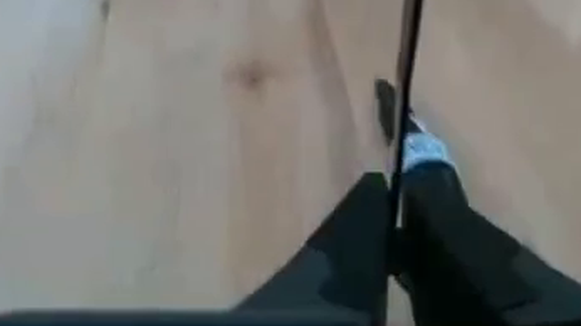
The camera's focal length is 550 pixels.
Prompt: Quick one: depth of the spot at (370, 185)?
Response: 9.7 cm

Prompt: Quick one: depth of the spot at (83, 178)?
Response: 17.0 cm

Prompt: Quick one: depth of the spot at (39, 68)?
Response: 22.0 cm

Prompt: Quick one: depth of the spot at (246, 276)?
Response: 13.6 cm

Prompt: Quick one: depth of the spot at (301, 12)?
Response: 22.1 cm

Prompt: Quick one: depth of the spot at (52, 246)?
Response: 15.3 cm

